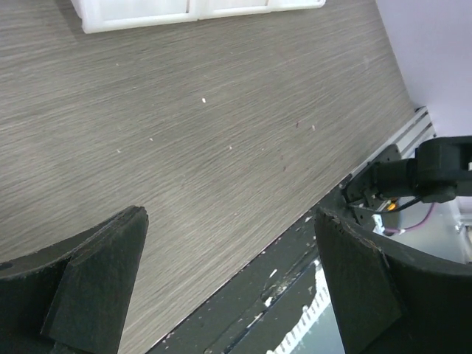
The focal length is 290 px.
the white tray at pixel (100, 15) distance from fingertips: 8.2 inches
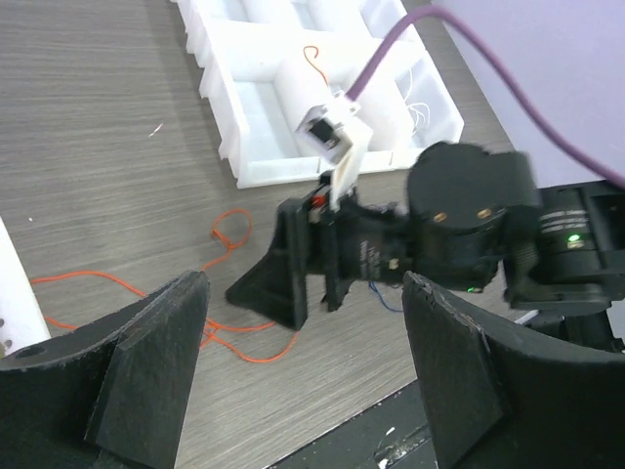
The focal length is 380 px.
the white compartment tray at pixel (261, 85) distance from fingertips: 17.5 inches
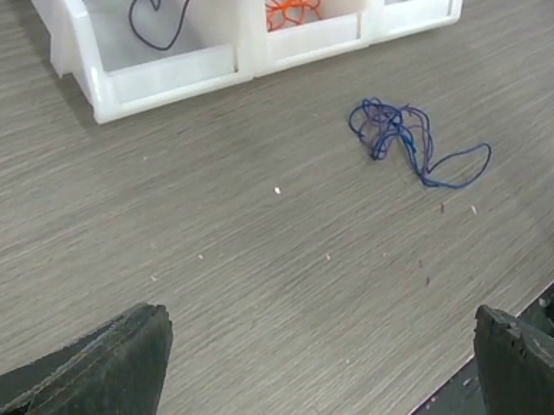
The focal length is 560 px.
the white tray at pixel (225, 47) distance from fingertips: 11.5 inches
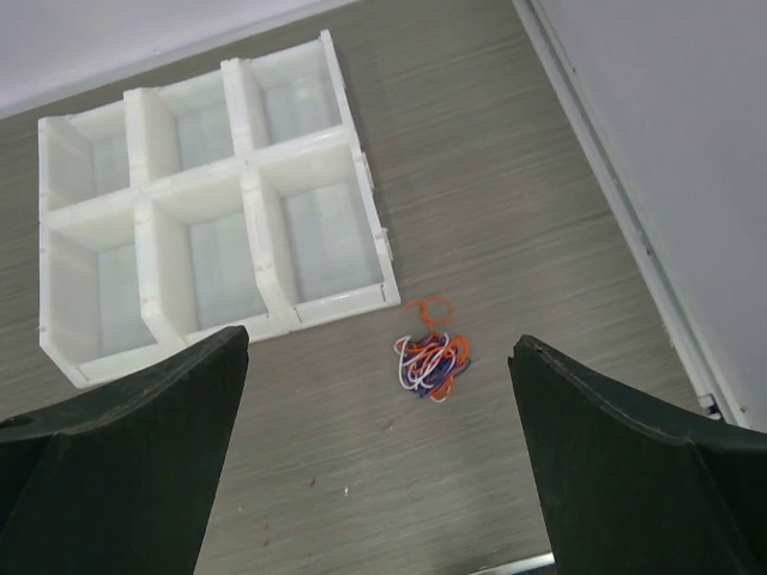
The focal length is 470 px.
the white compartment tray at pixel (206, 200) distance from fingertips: 17.3 inches
